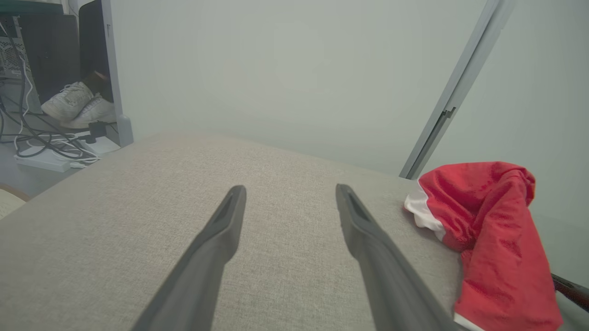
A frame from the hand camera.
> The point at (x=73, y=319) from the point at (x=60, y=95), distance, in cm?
123.8
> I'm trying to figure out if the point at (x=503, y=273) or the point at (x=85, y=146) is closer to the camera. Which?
point at (x=503, y=273)
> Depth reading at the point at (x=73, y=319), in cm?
15.2
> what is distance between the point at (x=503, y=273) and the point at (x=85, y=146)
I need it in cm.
137.5
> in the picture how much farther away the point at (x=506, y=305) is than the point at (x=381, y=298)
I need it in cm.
13.1
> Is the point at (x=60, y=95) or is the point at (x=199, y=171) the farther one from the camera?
point at (x=60, y=95)
